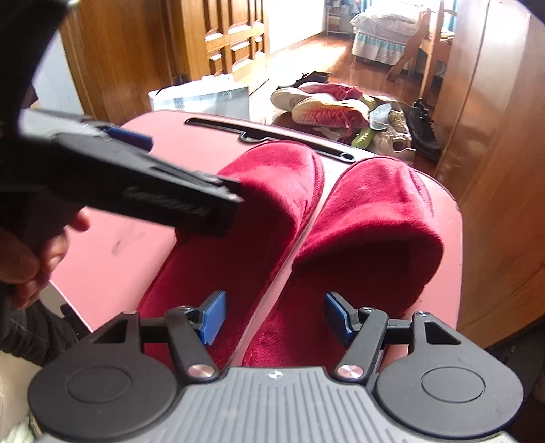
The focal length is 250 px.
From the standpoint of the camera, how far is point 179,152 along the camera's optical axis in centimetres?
32.2

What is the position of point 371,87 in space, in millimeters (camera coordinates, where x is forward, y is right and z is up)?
(1308, 608, 932)

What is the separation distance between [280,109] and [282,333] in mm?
921

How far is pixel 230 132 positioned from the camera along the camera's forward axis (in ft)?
1.144

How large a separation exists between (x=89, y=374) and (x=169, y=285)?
0.144 m

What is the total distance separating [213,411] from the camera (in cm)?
4.0

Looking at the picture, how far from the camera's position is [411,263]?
156 millimetres

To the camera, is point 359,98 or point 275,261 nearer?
point 275,261

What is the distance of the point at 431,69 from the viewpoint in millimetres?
939

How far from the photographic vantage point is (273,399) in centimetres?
4.4

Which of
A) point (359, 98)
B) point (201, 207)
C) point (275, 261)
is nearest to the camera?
point (201, 207)

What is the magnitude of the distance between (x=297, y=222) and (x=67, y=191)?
0.141 metres

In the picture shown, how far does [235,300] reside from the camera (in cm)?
17.6

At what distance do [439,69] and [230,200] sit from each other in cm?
152.8

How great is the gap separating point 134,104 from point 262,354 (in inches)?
25.58

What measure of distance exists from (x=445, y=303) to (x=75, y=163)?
0.252 metres

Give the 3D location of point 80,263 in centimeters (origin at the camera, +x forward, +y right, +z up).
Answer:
(20.8, -20.2, -2.9)

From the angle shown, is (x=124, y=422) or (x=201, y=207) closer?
(x=124, y=422)

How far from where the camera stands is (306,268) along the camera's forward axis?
181 mm

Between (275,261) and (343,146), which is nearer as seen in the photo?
(275,261)

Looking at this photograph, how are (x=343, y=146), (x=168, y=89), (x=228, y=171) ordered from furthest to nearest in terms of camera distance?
(x=168, y=89) → (x=343, y=146) → (x=228, y=171)

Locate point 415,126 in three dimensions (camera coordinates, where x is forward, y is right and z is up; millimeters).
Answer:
(768, 517, 403)

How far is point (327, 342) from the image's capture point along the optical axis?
156mm
